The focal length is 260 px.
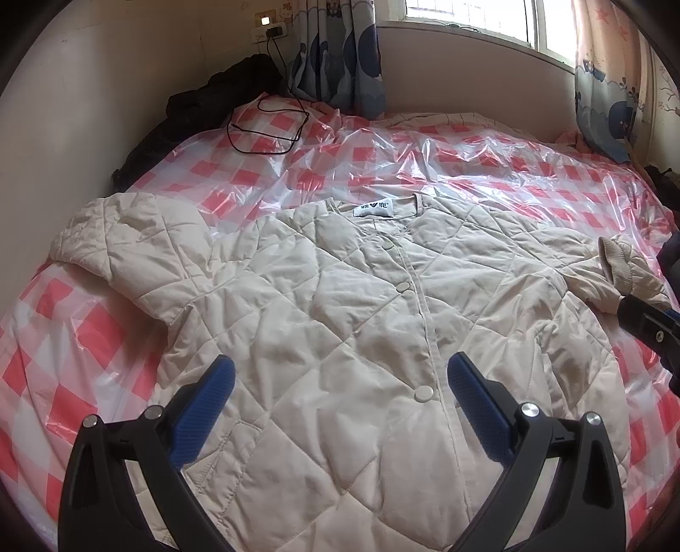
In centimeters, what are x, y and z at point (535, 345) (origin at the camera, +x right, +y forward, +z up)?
(16.1, 16.9, -5.0)

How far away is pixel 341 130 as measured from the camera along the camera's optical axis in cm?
62.3

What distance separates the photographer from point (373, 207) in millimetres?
424

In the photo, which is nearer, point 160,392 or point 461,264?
point 160,392

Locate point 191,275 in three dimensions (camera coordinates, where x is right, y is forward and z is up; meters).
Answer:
(-0.167, 0.266, 0.010)

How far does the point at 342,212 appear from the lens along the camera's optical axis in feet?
1.382

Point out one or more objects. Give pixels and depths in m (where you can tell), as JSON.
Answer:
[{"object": "wall socket", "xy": [259, 33]}, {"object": "cream quilted jacket", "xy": [361, 319], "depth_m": 0.246}]

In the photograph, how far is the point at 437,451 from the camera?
138 mm

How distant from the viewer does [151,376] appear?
0.218m

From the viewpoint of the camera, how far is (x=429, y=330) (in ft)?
0.743

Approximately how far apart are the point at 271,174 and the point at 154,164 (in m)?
0.288

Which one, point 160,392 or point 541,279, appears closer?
point 160,392

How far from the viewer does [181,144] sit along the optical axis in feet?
1.600

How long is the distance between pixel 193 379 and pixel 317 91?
0.903 m

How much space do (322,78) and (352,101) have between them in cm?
13.2

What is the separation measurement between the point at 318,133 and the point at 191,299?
546 mm

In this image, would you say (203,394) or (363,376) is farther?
(363,376)

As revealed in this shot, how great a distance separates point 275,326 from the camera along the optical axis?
0.243 meters
